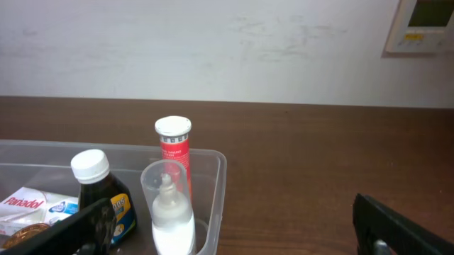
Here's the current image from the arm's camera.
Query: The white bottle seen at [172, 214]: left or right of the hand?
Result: left
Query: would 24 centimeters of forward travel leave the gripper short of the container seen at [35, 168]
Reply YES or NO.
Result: NO
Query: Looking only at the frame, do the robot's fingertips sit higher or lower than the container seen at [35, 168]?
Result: lower
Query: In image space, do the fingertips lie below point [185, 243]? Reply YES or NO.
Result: NO
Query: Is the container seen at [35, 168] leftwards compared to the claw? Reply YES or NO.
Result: YES
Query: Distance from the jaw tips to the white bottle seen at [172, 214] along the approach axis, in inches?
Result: 1.8
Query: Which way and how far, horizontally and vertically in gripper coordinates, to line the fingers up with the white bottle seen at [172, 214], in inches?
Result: left by 1.4 / down by 2.0
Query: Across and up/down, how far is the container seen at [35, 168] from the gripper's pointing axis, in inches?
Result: left by 9.8 / down by 4.1
